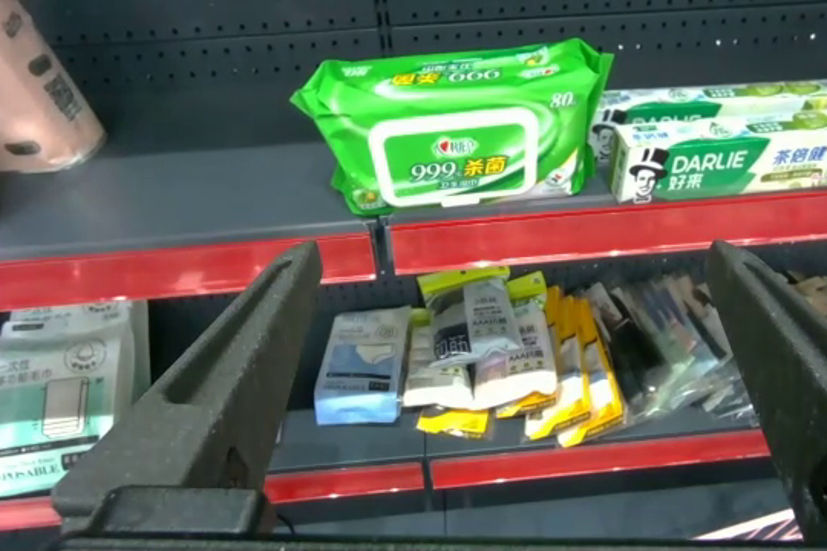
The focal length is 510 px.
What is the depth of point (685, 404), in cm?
74.2
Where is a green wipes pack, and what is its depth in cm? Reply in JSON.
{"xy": [454, 129], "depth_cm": 33.5}
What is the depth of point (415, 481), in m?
0.704
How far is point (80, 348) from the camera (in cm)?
70.2
